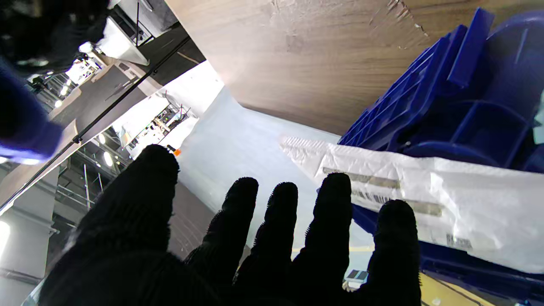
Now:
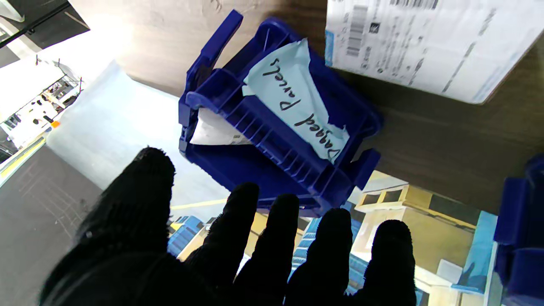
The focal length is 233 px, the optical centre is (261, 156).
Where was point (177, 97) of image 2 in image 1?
[295, 122]
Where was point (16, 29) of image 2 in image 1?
[143, 72]
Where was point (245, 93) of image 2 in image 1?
[540, 138]
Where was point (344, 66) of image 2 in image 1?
out of view
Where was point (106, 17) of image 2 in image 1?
[230, 50]
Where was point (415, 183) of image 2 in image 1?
out of view
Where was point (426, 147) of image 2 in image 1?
out of view
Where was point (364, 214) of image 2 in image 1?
out of view
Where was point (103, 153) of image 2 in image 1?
[220, 181]
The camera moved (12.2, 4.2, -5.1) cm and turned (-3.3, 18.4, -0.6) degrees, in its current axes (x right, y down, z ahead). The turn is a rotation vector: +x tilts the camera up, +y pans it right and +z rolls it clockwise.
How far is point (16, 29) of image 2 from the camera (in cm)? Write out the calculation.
In image 1: (143, 72)
Lens distortion: too large to triangulate
Depth by eye: about 118.1 cm
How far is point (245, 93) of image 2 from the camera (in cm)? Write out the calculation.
In image 1: (540, 138)
Lens distortion: too large to triangulate
Depth by eye: about 21.7 cm
